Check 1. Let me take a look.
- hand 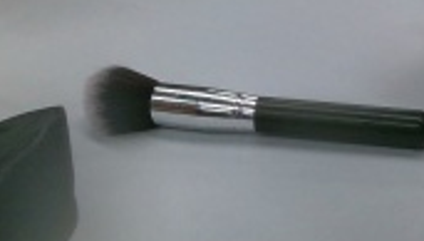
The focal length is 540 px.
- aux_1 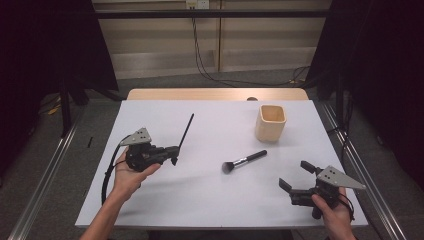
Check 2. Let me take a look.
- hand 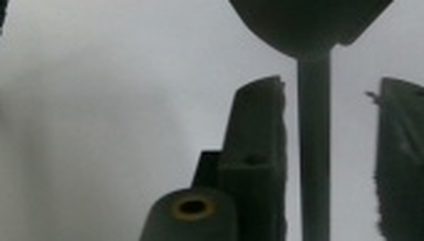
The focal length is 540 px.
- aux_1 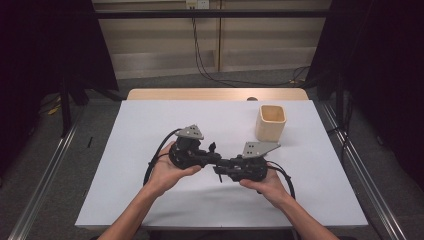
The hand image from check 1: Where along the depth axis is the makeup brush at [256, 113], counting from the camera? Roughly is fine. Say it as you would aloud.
two hundred forty-four millimetres
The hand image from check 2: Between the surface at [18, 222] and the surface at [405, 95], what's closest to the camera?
the surface at [405, 95]
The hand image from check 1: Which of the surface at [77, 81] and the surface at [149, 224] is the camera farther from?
the surface at [77, 81]
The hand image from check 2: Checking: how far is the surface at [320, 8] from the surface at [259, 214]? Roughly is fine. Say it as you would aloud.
thirty millimetres
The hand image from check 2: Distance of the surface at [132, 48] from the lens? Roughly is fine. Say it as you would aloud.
three hundred thirty-two millimetres
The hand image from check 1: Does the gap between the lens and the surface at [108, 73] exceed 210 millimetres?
yes
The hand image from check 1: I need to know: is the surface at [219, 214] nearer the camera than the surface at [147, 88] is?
yes
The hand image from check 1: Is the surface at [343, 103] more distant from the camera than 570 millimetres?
no
